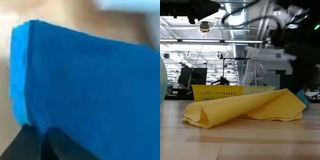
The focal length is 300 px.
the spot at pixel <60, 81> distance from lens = 11 centimetres
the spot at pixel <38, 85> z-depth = 11 centimetres
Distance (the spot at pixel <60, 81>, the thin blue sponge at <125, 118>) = 4 centimetres
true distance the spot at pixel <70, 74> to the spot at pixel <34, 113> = 2 centimetres
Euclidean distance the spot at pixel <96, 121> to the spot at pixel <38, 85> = 3 centimetres
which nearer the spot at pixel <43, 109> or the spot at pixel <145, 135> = the spot at pixel <43, 109>
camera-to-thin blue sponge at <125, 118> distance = 13 centimetres
